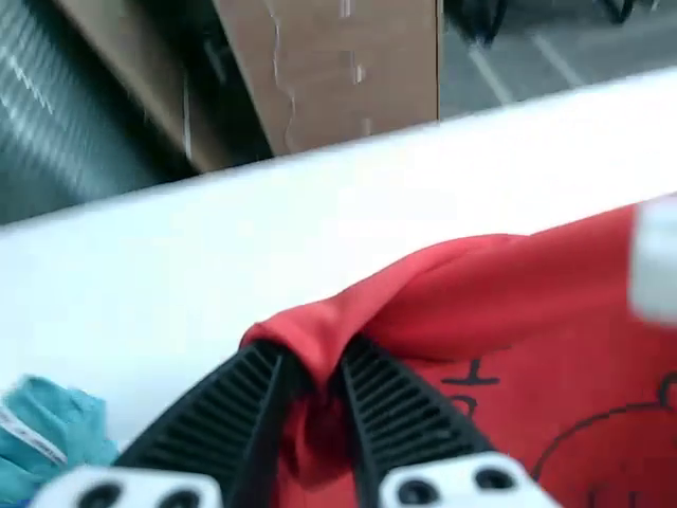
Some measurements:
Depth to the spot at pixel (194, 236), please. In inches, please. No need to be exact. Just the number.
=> 18
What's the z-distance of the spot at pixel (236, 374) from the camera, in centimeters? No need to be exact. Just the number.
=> 10
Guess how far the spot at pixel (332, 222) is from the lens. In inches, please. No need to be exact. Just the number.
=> 18
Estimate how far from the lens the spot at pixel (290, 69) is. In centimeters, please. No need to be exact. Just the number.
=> 150
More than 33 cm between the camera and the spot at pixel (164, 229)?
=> Yes
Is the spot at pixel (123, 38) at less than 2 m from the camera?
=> Yes
